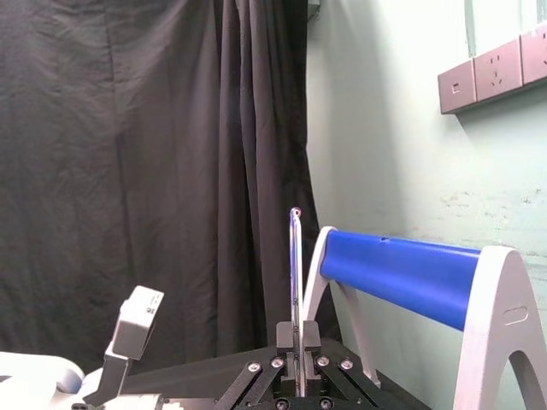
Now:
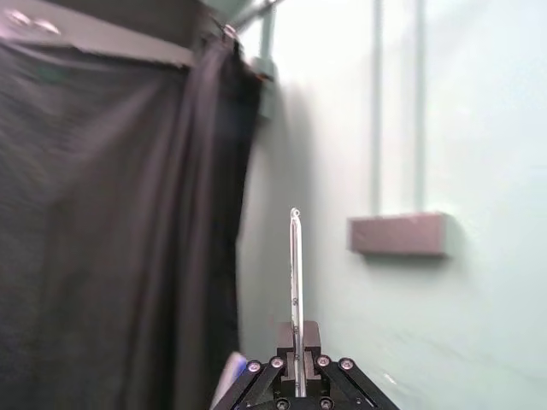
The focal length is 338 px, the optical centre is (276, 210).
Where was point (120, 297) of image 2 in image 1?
[195, 220]
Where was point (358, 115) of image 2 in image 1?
out of view
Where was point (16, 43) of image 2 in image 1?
out of view
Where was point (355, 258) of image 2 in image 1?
[448, 124]
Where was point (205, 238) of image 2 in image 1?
[269, 141]
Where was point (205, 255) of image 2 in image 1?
[272, 159]
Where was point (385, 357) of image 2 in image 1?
[501, 228]
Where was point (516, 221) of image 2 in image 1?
out of view
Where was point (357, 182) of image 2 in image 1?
[441, 30]
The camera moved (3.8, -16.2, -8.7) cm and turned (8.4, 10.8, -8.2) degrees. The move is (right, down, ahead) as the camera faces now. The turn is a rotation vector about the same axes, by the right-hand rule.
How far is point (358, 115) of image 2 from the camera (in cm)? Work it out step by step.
In image 1: out of view, so can't triangulate
Depth: about 96.4 cm
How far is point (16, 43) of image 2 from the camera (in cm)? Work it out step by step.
In image 1: out of view, so can't triangulate
Depth: about 121.6 cm
